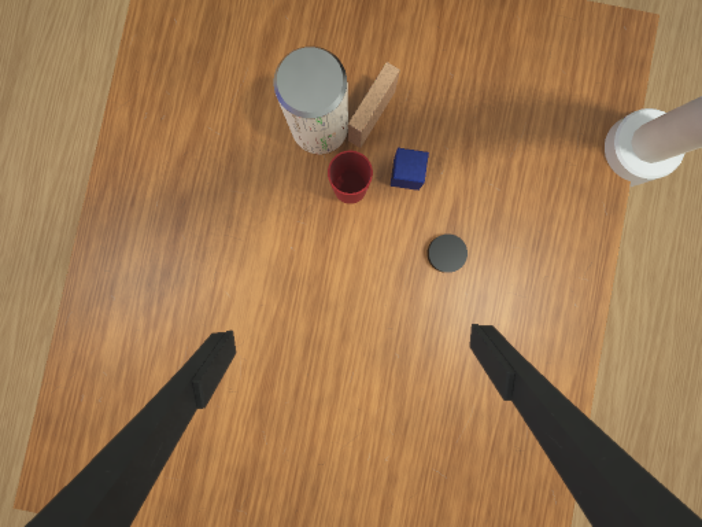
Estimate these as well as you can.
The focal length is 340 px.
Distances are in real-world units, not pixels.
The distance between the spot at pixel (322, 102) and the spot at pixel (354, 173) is 11.9 cm.
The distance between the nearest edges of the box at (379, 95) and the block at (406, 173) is 4.4 cm.
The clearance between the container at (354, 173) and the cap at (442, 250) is 10.4 cm.
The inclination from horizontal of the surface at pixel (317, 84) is 0 degrees.
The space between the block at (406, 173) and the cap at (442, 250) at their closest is 6.5 cm.
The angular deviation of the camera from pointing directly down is 2 degrees.
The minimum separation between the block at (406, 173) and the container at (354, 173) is 2.7 cm.
